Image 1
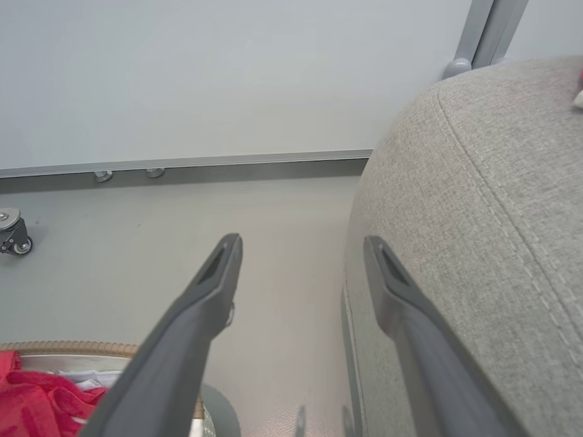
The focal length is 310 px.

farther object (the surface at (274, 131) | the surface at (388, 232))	surface at (274, 131)
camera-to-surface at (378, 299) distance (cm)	8.8
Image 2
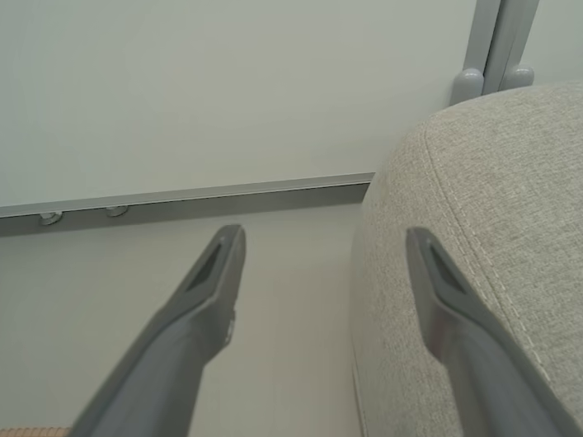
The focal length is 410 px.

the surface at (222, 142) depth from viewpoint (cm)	57.4
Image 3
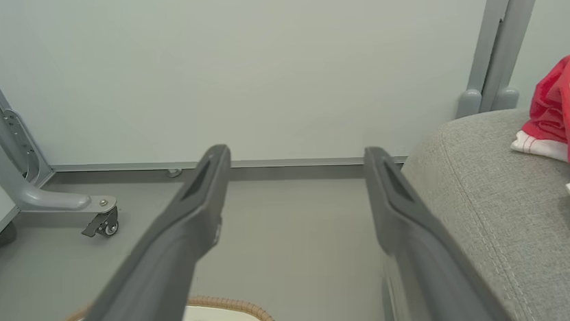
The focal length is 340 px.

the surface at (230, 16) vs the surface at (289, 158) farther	surface at (289, 158)
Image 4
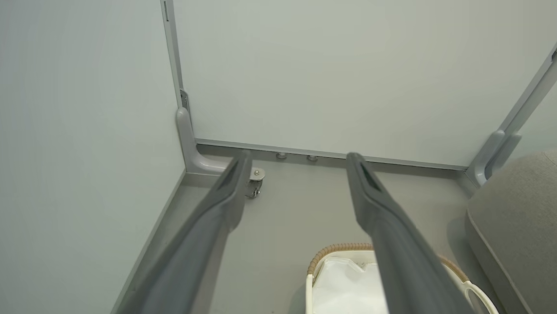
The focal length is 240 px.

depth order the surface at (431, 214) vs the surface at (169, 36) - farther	surface at (431, 214)
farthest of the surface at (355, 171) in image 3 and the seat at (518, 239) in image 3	surface at (355, 171) in image 3
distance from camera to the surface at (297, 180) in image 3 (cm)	82.3
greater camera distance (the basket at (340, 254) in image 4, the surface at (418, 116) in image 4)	surface at (418, 116) in image 4
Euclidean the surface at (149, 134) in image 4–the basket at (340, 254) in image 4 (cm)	41.6
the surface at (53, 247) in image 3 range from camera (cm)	72.8
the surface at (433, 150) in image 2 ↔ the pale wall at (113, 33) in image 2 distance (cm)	40.3
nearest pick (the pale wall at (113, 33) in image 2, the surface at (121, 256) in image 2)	pale wall at (113, 33) in image 2
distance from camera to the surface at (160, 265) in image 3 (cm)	7.2
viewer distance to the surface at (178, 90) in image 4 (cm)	53.7
